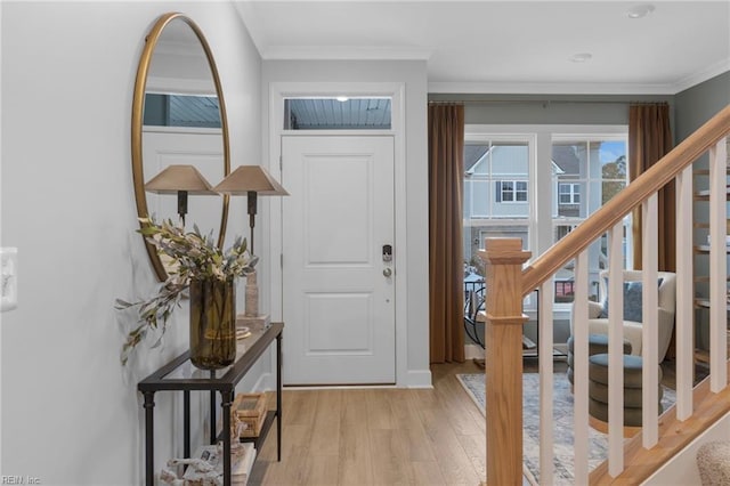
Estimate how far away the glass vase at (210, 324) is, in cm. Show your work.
Endpoints: (212, 278), (212, 370)
Real span ≈ 30.3 cm
Span in the image = 370 − 278 = 92 px
Focal length ≈ 460 px
Depth = focal length × real span ÷ span in the image = 460 × 30.3 ÷ 92 = 151.5 cm
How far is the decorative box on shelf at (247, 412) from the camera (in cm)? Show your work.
Endpoints: (249, 393), (249, 438)
Real span ≈ 21.6 cm
Span in the image = 438 − 393 = 45 px
Depth = focal length × real span ÷ span in the image = 460 × 21.6 ÷ 45 = 220.8 cm
